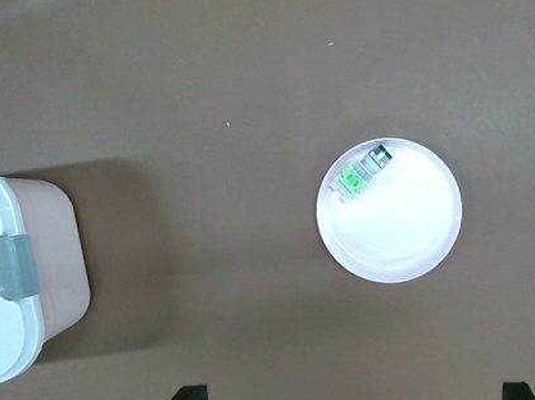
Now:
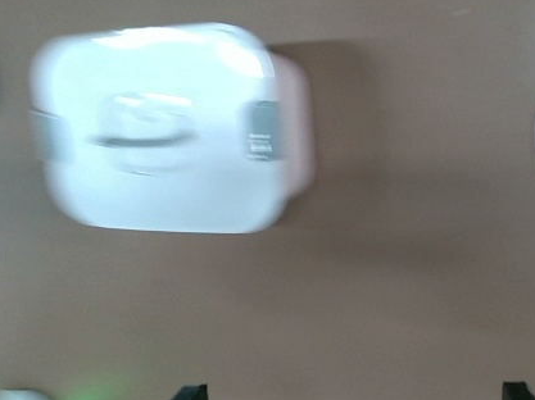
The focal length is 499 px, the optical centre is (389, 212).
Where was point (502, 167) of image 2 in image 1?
[285, 263]
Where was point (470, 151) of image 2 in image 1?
[253, 252]
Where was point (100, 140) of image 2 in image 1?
out of view
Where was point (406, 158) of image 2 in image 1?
[191, 267]
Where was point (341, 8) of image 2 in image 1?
[106, 128]
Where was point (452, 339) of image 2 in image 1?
out of view
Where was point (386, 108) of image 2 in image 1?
[165, 220]
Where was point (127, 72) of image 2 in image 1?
out of view
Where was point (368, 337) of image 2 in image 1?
out of view
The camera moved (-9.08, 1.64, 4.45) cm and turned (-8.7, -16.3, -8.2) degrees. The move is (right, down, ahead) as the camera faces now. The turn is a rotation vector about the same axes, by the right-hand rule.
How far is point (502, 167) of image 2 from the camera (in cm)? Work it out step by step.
Match in image 1: (285, 263)
Lens distortion: small
Without the rotation = (285, 263) rotated by (8.7, 16.3, 8.2) degrees = (428, 182)
Parallax in x = 428 - 502 = -74 px
Pixels from centre = 428 - 389 = 39 px
Depth = (focal length * move right - pixels from centre * move ahead) / parallax = (499 * (-9.08) - 39 * 4.45) / (-74) = (-4530.92 - 173.55) / (-74) = -4704.47 / (-74) = 63.6 cm
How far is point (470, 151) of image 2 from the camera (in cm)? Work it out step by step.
Match in image 1: (253, 252)
Lens distortion: small
Without the rotation = (253, 252) rotated by (8.7, 16.3, 8.2) degrees = (399, 167)
Parallax in x = 399 - 470 = -71 px
Pixels from centre = 399 - 389 = 10 px
Depth = (focal length * move right - pixels from centre * move ahead) / parallax = (499 * (-9.08) - 10 * 4.45) / (-71) = (-4530.92 - 44.5) / (-71) = -4575.42 / (-71) = 64.4 cm
